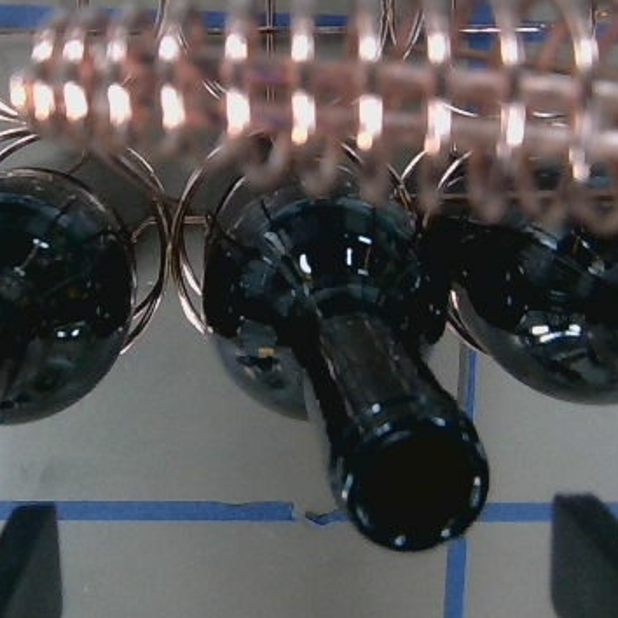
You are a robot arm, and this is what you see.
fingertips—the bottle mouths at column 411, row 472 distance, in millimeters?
That's about 29 millimeters.

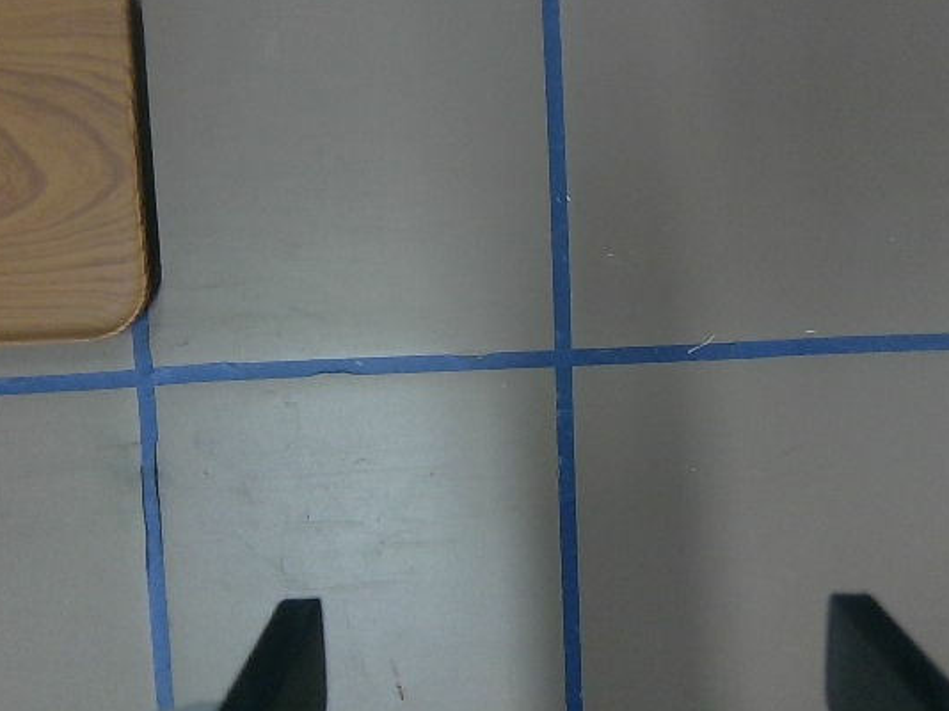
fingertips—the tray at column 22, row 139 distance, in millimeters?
That's about 444 millimeters.

